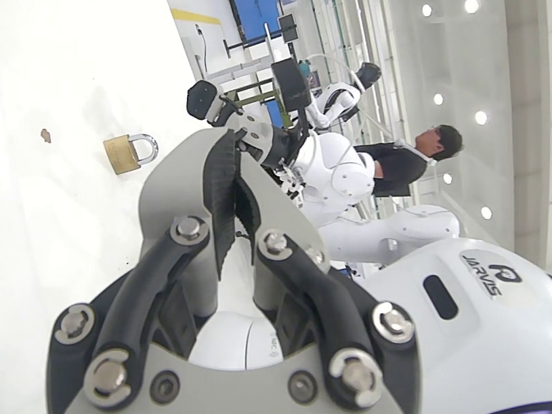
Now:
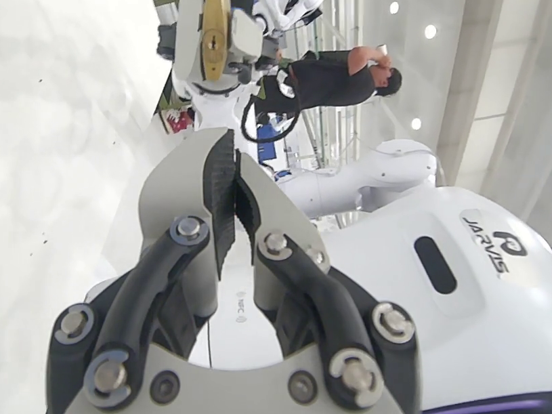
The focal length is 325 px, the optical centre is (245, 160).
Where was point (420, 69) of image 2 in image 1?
[478, 155]
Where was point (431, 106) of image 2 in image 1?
[499, 193]
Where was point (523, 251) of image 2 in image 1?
[517, 278]
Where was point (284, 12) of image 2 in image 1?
[323, 112]
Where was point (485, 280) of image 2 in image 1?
[479, 303]
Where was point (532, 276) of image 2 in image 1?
[526, 298]
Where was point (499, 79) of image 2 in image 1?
out of view
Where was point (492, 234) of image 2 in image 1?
[487, 266]
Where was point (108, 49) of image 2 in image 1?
[175, 142]
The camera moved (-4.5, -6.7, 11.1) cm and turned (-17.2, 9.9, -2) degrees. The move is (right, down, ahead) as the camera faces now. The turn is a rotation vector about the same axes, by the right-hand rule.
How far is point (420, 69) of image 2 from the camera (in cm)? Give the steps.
In image 1: (478, 155)
Lens distortion: too large to triangulate
Depth ≈ 484.2 cm
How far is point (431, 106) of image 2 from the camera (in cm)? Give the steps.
In image 1: (499, 193)
Lens distortion: too large to triangulate
Depth ≈ 485.9 cm
